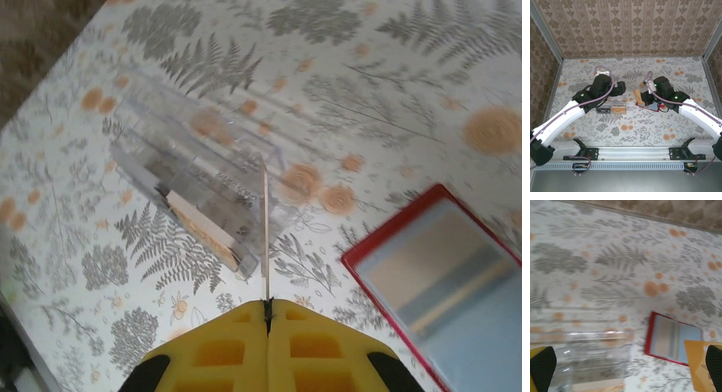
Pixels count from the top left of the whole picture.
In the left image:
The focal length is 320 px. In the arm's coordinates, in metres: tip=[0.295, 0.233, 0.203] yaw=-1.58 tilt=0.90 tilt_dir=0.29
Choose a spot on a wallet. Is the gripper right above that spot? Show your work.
Wallet: at (439, 269)
Going straight down, the gripper lands at: (349, 325)
Offset right in the picture: about 0.074 m
Offset up in the picture: about 0.037 m
Picture right, in the arm's axes = (cos(yaw), sin(yaw)) = (cos(-1.58), sin(-1.58)) = (-0.009, -1.000)
Picture up, in the arm's axes = (-sin(yaw), cos(yaw)) = (1.000, -0.009)
Move = offset right * picture right + offset up * picture up = 0.074 * (-0.009, -1.000) + 0.037 * (1.000, -0.009) = (0.036, -0.074) m
Target = tip + move = (0.295, 0.233) + (0.036, -0.074) = (0.331, 0.159) m
Distance to move = sqrt(0.036^2 + (-0.074)^2) = 0.082 m
Lined up (within 0.02 m)? 0.082 >= 0.02, so no
